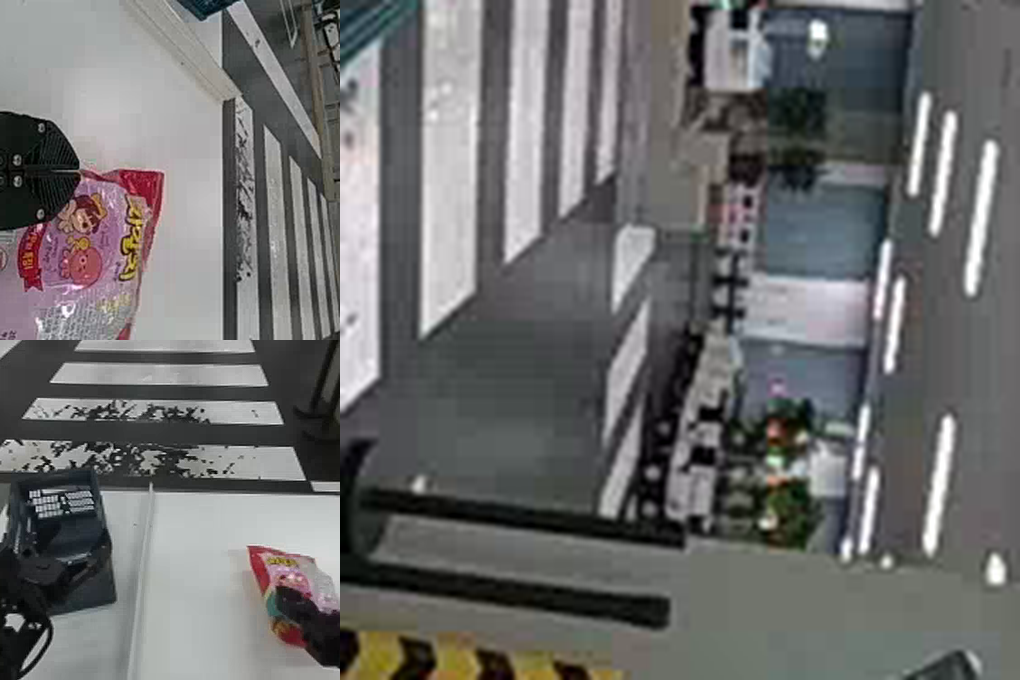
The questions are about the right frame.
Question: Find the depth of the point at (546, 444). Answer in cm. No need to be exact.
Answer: 532 centimeters, roughly.

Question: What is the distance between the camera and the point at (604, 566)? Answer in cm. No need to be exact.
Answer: Close to 299 centimeters.

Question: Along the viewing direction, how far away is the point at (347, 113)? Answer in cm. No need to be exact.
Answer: Looks like 247 centimeters.

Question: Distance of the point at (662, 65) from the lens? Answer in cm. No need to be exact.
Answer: Roughly 696 centimeters from the viewpoint.

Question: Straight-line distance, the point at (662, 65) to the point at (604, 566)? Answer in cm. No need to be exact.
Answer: Around 468 centimeters, point to point.

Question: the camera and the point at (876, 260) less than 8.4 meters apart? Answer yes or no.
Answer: no

